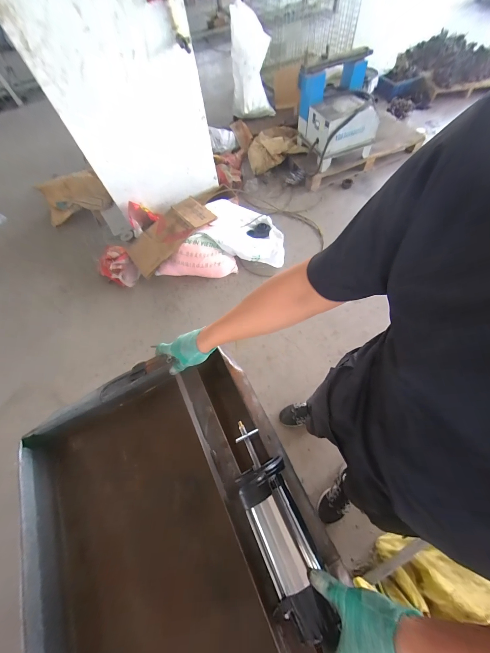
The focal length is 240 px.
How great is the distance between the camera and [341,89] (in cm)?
173.9

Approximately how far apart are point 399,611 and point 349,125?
2.373 metres

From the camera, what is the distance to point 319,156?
180.3cm

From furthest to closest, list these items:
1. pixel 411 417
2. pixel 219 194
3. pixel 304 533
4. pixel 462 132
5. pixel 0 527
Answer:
pixel 219 194
pixel 0 527
pixel 304 533
pixel 411 417
pixel 462 132

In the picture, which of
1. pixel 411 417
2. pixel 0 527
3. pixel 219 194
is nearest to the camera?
pixel 411 417

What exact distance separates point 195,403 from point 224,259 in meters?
1.222

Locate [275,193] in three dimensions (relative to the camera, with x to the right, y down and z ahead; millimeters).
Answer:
(263, -1171, 2047)

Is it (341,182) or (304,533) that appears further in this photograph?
(341,182)

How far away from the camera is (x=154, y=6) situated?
1009mm

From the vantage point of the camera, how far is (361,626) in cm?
32.1

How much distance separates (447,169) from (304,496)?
57.0 cm

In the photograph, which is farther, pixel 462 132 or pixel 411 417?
pixel 411 417

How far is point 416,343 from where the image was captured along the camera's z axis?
226 mm

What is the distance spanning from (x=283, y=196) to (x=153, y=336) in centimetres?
159.8

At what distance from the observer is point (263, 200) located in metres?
2.083

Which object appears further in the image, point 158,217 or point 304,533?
point 158,217

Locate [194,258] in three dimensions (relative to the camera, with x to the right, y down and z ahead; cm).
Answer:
(-34.3, -46.8, 160.2)

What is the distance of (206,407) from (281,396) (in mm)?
779

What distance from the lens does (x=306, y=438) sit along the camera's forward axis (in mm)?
1250

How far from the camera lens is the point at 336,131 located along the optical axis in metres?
1.706

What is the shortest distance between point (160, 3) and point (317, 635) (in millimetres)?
2059

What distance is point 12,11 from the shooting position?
2.890ft

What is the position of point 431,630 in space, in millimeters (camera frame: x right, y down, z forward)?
(218, 355, 294)
